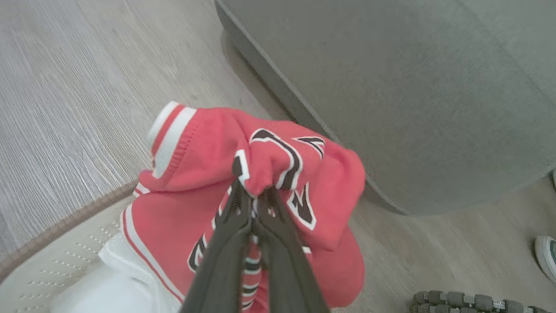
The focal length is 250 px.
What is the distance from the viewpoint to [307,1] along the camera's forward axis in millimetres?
319

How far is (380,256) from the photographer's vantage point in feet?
1.636

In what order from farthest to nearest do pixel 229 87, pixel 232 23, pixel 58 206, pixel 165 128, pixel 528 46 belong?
pixel 229 87 > pixel 232 23 > pixel 58 206 > pixel 528 46 > pixel 165 128

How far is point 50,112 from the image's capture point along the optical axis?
370 millimetres

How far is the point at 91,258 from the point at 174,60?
1.253ft

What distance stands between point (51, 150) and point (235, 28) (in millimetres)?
351

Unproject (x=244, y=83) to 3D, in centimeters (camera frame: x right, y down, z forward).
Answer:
(-7.2, -15.6, 53.3)

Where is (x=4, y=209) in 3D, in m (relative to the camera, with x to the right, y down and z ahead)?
(-0.365, 0.071, 0.303)

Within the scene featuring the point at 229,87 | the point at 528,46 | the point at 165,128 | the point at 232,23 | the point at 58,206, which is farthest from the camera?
the point at 229,87

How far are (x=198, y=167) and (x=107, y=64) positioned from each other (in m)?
0.463

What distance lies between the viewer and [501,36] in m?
0.247

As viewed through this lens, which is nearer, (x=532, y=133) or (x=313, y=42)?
(x=532, y=133)

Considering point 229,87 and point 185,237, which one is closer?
point 185,237

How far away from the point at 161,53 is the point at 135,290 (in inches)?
16.61

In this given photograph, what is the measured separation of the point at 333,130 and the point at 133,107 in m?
0.341

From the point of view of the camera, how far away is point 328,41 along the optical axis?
1.071 ft

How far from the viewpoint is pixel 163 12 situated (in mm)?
529

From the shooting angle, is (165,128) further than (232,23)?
No

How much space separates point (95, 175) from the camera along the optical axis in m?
0.363

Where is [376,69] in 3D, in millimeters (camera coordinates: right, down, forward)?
(115, -103, 304)

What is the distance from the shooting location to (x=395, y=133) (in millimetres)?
329

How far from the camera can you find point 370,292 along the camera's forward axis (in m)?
0.462

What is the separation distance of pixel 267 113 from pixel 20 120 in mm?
409
